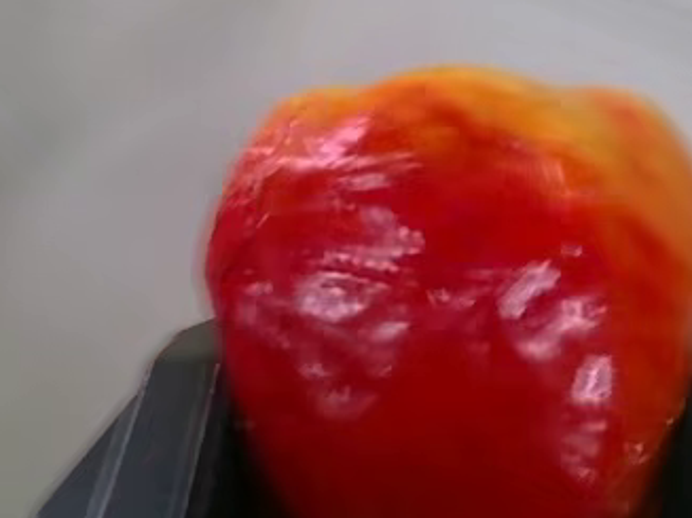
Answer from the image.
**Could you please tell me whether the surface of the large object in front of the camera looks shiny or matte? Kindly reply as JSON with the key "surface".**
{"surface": "shiny"}

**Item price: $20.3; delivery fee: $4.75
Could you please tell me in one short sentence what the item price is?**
The item price is $20.3.

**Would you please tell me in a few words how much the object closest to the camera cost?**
Can't tell from the photo.

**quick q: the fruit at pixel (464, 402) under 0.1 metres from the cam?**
Yep.

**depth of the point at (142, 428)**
0.066 metres.

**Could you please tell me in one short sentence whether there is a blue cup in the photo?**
No, there is no blue cup in the photo.

